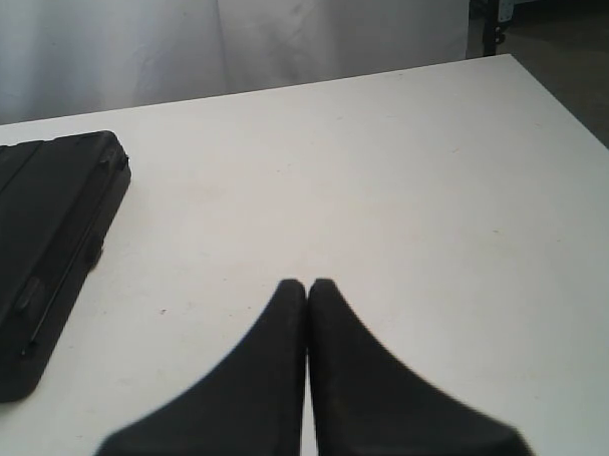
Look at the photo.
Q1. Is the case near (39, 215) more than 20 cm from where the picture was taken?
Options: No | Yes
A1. Yes

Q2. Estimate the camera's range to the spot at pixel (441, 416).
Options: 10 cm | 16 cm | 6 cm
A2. 6 cm

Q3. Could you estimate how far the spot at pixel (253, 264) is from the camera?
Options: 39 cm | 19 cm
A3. 39 cm

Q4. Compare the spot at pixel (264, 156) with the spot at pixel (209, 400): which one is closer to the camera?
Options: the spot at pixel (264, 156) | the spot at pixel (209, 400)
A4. the spot at pixel (209, 400)

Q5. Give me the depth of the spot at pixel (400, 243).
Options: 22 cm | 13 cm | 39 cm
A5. 39 cm

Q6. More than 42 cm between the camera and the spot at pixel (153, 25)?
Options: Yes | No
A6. Yes

